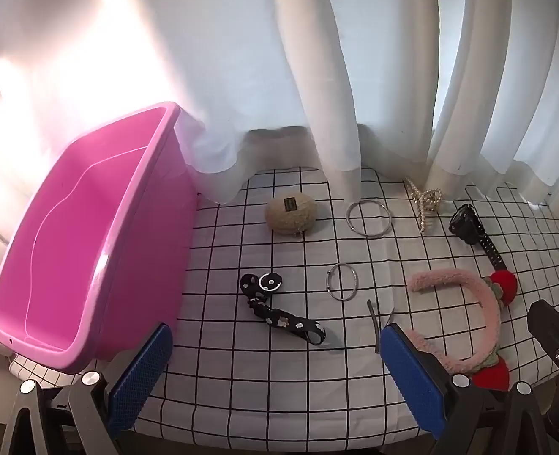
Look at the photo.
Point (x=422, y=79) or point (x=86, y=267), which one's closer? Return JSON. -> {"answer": "point (x=422, y=79)"}
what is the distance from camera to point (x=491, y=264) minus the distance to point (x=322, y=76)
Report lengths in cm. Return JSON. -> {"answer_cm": 7.0}
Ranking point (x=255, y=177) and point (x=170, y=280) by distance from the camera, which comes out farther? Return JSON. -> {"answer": "point (x=255, y=177)"}
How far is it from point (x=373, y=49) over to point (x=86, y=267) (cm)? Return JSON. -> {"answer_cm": 58.4}
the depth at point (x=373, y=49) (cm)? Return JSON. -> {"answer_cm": 28.5}
